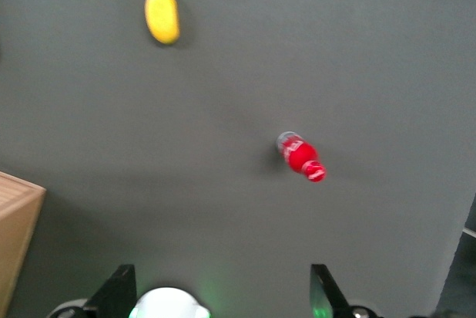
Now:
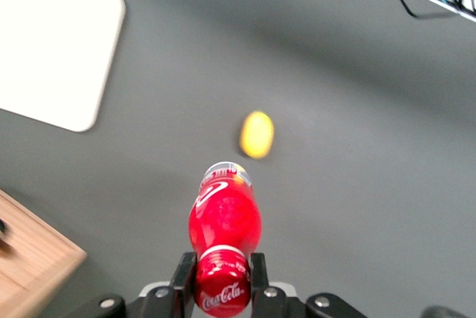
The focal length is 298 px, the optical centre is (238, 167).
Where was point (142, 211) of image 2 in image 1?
[80, 133]
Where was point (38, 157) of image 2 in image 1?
out of view
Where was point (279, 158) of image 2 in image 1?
[198, 37]
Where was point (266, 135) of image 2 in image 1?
[169, 11]
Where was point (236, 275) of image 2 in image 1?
moved
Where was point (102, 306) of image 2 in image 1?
on the gripper
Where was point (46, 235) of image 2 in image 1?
out of view
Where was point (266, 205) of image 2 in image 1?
[200, 93]
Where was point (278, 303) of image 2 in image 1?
on the gripper
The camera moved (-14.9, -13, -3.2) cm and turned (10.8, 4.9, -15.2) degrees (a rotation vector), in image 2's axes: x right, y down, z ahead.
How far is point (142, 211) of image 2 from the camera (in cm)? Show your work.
Same point in image 1: (80, 133)
Lens distortion: small
Without the rotation = (80, 133) rotated by (-10.8, -4.9, 15.2) degrees = (57, 143)
Shift in x = 57 - 142 = -85 px
Pixels from centre = 57 - 238 = -181 px
Depth = (focal length * move right - pixels from centre * move ahead) / shift = (298 * (-14.9) - (-181) * (-3.2)) / (-85) = (-4440.2 - 579.2) / (-85) = -5019.4 / (-85) = 59.1 cm
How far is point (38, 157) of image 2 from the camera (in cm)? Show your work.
Same point in image 1: out of view, so can't triangulate
Depth ~ 55.2 cm
